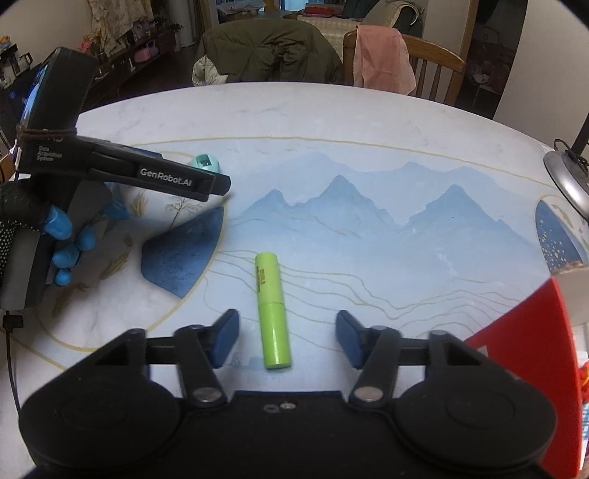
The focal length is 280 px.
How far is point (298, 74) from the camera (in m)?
0.895
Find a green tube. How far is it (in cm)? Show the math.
Position in the image: (273, 313)
Edges: (258, 311), (285, 308)
Size in pixels = sqrt((285 - 258)^2 + (311 - 308)^2) = 27 px
Real size ≈ 1.7 cm
Distance from the camera = focal length * real size / size in pixels = 280 * 1.7 / 27 = 17.6 cm
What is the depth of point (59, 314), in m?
0.184
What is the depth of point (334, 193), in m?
0.253
